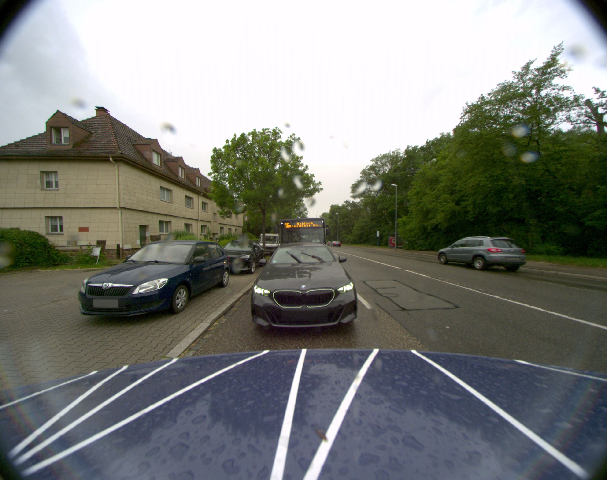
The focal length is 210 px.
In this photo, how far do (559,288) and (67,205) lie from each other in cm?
2337

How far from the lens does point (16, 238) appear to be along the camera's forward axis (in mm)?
10215

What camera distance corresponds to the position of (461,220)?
22.9m

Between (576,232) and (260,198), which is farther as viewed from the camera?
(576,232)

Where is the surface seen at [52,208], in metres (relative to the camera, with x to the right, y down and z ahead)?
(-14.90, -2.00, 12.61)

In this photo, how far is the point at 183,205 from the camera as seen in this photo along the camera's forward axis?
19.6m

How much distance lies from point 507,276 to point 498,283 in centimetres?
285

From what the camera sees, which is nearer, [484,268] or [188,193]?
[484,268]

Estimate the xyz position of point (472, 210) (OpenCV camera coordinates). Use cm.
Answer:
(1356, -258, 1720)

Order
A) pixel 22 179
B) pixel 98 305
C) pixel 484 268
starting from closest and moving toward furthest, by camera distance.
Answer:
pixel 98 305 < pixel 484 268 < pixel 22 179

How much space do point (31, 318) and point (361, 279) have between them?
8915 millimetres

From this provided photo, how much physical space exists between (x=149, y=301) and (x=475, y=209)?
68.1 ft

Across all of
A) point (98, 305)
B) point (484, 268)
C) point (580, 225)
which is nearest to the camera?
point (98, 305)

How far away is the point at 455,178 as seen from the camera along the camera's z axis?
22330mm

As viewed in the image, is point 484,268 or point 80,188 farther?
point 80,188

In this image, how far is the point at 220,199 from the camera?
15030mm

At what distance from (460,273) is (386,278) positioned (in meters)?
3.96

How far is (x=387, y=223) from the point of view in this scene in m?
51.8

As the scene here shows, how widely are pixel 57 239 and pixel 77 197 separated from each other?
286cm

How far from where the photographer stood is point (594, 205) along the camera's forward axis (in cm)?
1188

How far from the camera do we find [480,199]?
15376mm

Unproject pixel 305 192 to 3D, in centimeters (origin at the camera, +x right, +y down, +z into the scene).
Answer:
(2, -349, 1496)

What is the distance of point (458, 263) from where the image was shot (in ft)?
38.8
